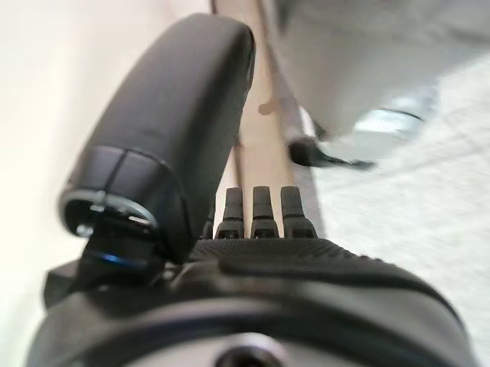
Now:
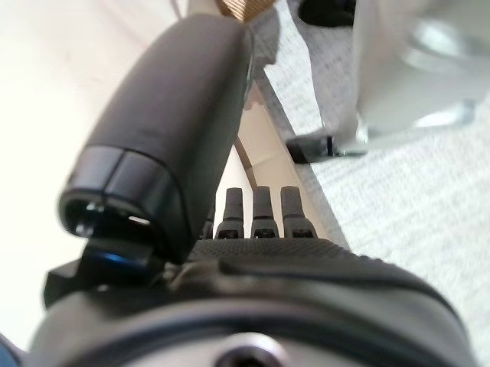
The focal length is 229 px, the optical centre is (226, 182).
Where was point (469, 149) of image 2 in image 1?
[489, 191]
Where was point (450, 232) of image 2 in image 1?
[444, 273]
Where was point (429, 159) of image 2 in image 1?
[442, 192]
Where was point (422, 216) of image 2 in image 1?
[417, 250]
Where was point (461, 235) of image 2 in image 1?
[454, 280]
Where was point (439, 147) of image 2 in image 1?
[457, 181]
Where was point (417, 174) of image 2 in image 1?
[425, 205]
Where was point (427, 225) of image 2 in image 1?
[421, 261]
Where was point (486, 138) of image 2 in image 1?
out of view
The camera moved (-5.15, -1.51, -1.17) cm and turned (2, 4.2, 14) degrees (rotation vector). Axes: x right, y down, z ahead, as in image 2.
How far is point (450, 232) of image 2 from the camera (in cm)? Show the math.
Match in image 1: (444, 273)
Lens distortion: small
With the camera's turn undone = (444, 273) rotated by (-2, -4.2, -14) degrees = (431, 225)
Shift in x = 431 - 450 = -19 px
Pixels from centre = 431 - 226 = 205 px
Depth = (focal length * move right - pixels from centre * move ahead) / shift = (229 * (-5.15) - 205 * (-1.17)) / (-19) = (-1179.35 - (-239.85)) / (-19) = -939.5 / (-19) = 49.4 cm
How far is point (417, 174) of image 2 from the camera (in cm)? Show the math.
Match in image 1: (425, 205)
Lens distortion: small
With the camera's turn undone = (425, 205) rotated by (-2, -4.2, -14) degrees = (398, 167)
Shift in x = 398 - 417 = -19 px
Pixels from centre = 398 - 226 = 172 px
Depth = (focal length * move right - pixels from centre * move ahead) / shift = (229 * (-5.15) - 172 * (-1.17)) / (-19) = (-1179.35 - (-201.24)) / (-19) = -978.11 / (-19) = 51.5 cm
